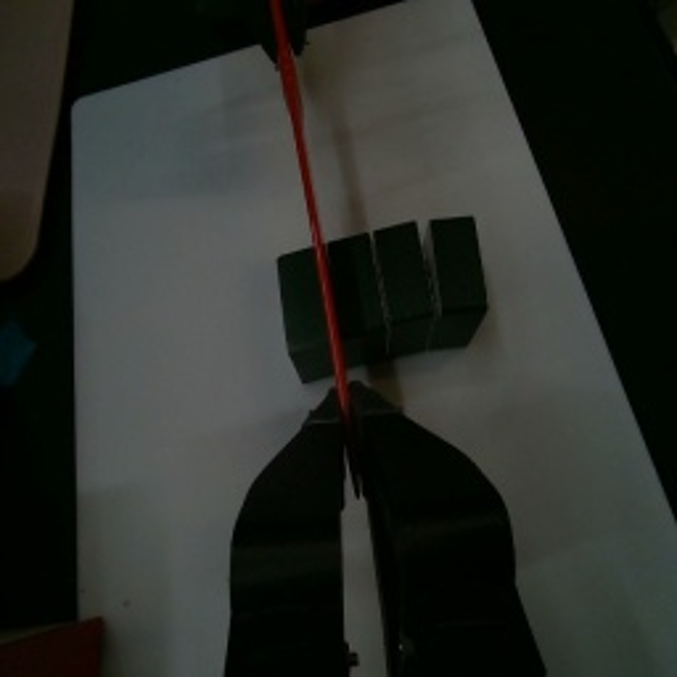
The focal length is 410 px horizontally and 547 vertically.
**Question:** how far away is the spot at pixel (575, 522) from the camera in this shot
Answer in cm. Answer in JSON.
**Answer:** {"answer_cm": 16.8}

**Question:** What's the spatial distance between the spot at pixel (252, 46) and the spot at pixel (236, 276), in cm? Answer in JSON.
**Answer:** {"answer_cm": 12.8}

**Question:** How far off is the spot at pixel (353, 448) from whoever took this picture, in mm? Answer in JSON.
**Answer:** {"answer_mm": 127}

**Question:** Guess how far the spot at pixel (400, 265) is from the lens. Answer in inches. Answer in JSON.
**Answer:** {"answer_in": 6.7}

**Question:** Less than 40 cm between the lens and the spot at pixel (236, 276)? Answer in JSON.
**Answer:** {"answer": true}

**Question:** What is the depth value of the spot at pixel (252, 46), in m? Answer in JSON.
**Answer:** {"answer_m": 0.262}

